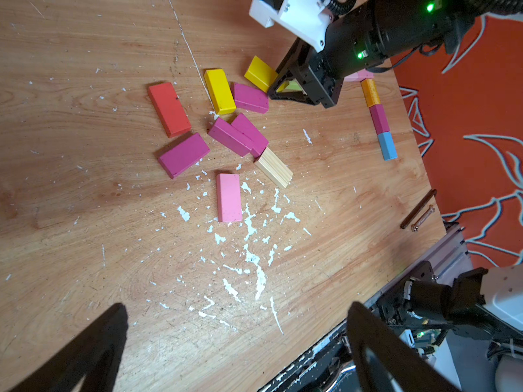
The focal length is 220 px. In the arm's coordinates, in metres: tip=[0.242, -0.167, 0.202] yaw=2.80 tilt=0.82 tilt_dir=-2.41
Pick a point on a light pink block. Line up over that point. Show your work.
Light pink block: pixel (227, 181)
Spot straight below the gripper: (165, 271)
Gap right in the picture ≈ 0.070 m
Gap up in the picture ≈ 0.104 m
Picture right, in the arm's axes = (cos(yaw), sin(yaw)) = (cos(2.80), sin(2.80)) = (-0.942, 0.335)
Picture up, in the arm's axes = (-sin(yaw), cos(yaw)) = (-0.335, -0.942)
Move = gap right * picture right + gap up * picture up = 0.070 * (-0.942, 0.335) + 0.104 * (-0.335, -0.942) = (-0.101, -0.075) m
New position = tip + move = (0.242, -0.167) + (-0.101, -0.075) = (0.141, -0.242) m
Distance to move = sqrt((-0.101)^2 + (-0.075)^2) = 0.126 m
Lined up before moving (within 0.02 m)? 0.126 >= 0.02, so no
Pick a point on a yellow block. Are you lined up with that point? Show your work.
Yellow block: pixel (217, 82)
Spot straight below the gripper: (165, 271)
Gap right in the picture ≈ 0.052 m
Gap up in the picture ≈ 0.236 m
Picture right, in the arm's axes = (cos(yaw), sin(yaw)) = (cos(2.80), sin(2.80)) = (-0.942, 0.335)
Picture up, in the arm's axes = (-sin(yaw), cos(yaw)) = (-0.335, -0.942)
Move = gap right * picture right + gap up * picture up = 0.052 * (-0.942, 0.335) + 0.236 * (-0.335, -0.942) = (-0.128, -0.205) m
New position = tip + move = (0.242, -0.167) + (-0.128, -0.205) = (0.114, -0.372) m
Distance to move = sqrt((-0.128)^2 + (-0.205)^2) = 0.242 m
Lined up (within 0.02 m)? 0.242 >= 0.02, so no
